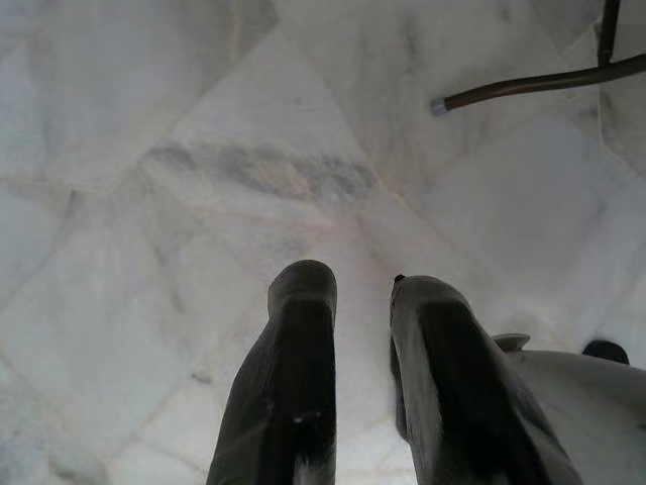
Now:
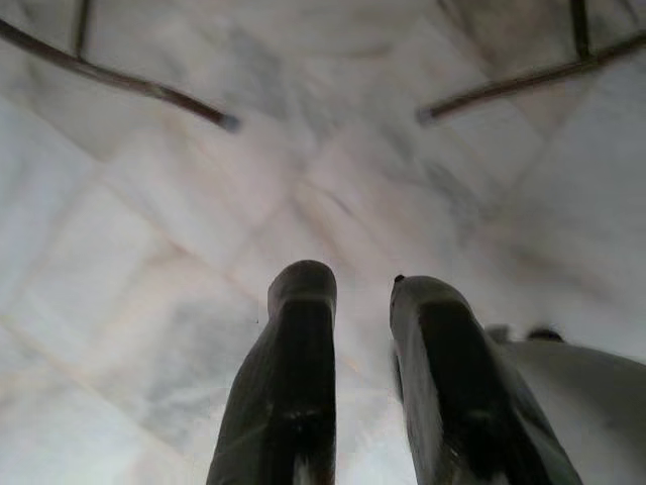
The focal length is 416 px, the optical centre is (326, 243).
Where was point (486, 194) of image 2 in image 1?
out of view
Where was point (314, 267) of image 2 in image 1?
on the gripper
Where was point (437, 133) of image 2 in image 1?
out of view
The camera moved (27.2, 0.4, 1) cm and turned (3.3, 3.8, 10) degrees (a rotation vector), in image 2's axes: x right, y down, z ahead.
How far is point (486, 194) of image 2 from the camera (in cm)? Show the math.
Same point in image 1: out of view, so can't triangulate
Estimated depth: about 67.1 cm
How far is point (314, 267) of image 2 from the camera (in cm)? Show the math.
Same point in image 1: it moves with the camera, so can't triangulate
Estimated depth: about 9.9 cm
